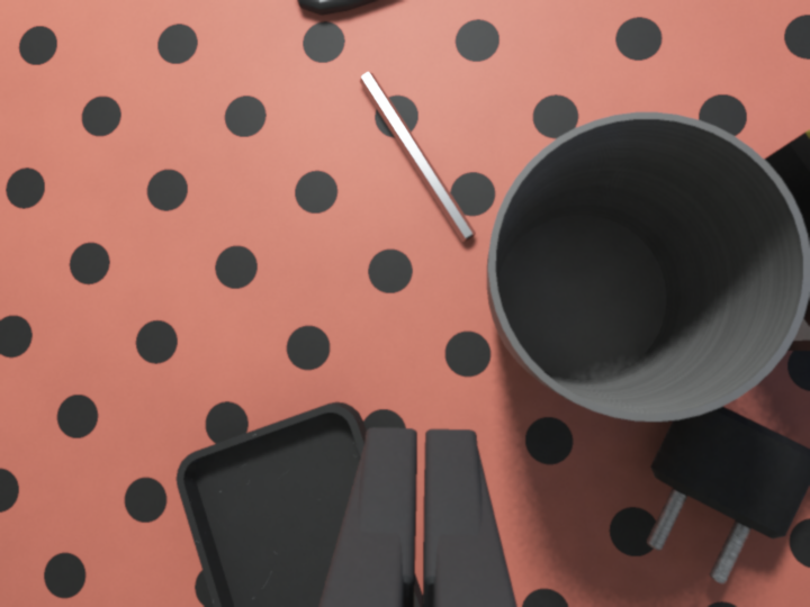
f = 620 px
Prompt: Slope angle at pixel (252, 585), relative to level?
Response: 0 deg

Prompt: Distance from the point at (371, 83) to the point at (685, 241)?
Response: 108 millimetres

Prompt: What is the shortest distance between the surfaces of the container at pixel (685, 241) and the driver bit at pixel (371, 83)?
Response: 11 millimetres

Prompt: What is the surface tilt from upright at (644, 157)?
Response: 2 deg

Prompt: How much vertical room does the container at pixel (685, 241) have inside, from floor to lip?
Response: 70 millimetres

